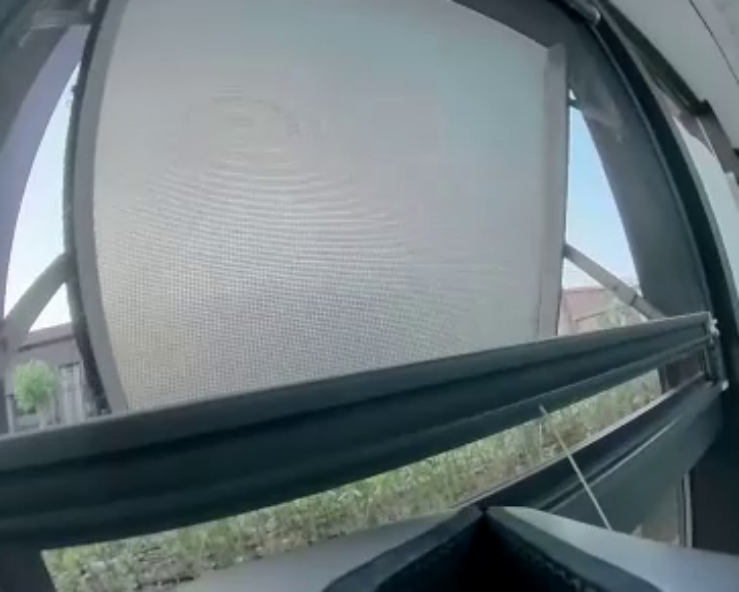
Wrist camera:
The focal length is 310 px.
[request] Could you estimate how far the spot at pixel <518, 82> is from the camera?
[reply] ~534 mm
[request] Give me the range from the camera to the spot at pixel <379, 121>.
[reply] ~473 mm
[request] please estimate depth for the screen at <326, 184>
Don't guess: give 'absent' if it isn't shown.
[reply] ~460 mm
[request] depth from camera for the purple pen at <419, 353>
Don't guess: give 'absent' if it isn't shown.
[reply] absent
